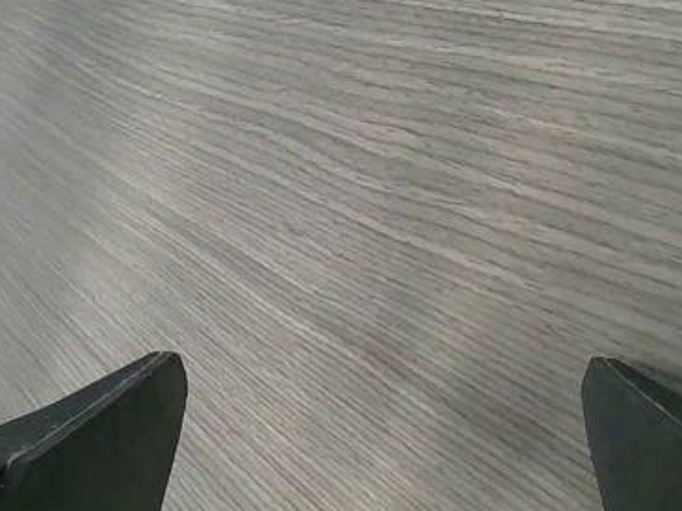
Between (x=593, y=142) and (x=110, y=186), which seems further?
(x=110, y=186)

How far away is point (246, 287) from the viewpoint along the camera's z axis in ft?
0.78

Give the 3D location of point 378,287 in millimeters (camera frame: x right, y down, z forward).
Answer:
(10, 9, 196)

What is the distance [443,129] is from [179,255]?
121mm

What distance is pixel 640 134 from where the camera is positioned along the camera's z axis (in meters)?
0.15

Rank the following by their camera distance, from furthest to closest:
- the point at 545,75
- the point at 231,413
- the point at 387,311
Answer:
the point at 231,413 → the point at 387,311 → the point at 545,75

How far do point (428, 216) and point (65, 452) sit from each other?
113 mm

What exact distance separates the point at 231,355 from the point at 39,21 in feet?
0.84

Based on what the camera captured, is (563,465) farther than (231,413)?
No

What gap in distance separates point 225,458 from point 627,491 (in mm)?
143

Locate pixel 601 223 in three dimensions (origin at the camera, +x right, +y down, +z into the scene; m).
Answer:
(0.056, -0.007, 0.153)

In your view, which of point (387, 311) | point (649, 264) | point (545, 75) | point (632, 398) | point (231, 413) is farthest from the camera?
point (231, 413)

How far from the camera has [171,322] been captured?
26.4 cm

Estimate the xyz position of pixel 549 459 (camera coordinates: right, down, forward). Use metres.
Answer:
(0.045, 0.044, 0.152)

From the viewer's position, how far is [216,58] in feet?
0.89

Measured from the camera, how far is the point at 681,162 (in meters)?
0.14

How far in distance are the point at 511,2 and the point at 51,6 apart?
0.29 m

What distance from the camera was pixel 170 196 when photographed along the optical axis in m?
0.28

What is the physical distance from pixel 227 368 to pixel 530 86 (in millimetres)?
129

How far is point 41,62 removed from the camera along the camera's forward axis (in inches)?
15.33

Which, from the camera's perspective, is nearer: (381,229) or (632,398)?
(632,398)

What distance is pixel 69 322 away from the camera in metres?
0.32

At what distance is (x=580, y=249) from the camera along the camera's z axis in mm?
156
